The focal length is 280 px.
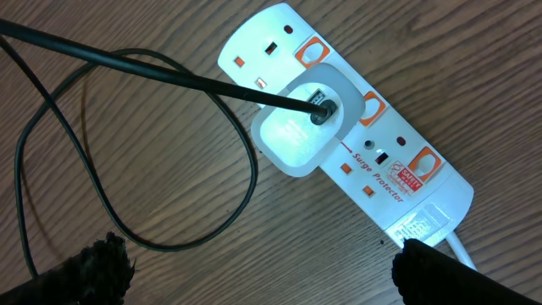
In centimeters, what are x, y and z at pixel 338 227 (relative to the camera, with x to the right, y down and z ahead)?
(5.9, 6.5, 23.3)

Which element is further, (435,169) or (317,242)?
(317,242)

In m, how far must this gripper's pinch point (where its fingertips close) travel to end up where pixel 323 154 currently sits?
0.091

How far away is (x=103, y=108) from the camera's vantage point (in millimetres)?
257

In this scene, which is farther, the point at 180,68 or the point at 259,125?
the point at 180,68

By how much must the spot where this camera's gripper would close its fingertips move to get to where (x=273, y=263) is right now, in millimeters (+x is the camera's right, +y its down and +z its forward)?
(4, 67, 155)

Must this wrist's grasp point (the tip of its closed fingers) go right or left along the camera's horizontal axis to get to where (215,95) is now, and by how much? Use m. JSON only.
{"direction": "left", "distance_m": 0.045}

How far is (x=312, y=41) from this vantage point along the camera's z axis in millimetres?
193

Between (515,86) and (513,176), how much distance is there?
0.066m

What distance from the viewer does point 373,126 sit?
191 millimetres

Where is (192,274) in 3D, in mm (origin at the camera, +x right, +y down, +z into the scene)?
(-74, 120, 267)

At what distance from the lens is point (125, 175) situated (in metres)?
0.264

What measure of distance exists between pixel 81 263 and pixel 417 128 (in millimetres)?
219

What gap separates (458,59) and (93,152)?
1.063 ft

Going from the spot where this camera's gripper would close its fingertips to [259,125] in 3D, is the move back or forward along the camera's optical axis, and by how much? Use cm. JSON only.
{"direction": "forward", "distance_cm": 8.0}

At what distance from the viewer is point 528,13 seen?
7.33 inches

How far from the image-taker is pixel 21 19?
0.259m

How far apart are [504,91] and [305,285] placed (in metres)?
0.219

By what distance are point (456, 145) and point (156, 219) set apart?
26.8cm

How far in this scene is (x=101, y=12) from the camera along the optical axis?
0.798 ft

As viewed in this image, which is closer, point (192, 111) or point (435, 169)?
point (435, 169)

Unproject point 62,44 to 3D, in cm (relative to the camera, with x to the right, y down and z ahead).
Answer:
(-6.3, -3.3, 8.4)

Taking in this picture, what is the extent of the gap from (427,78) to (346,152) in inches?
3.30

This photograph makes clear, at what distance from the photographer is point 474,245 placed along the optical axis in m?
0.215

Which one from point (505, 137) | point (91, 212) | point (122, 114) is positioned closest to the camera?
point (505, 137)

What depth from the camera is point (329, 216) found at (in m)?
0.233

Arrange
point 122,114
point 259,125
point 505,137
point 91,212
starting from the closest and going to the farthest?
point 259,125 < point 505,137 < point 122,114 < point 91,212
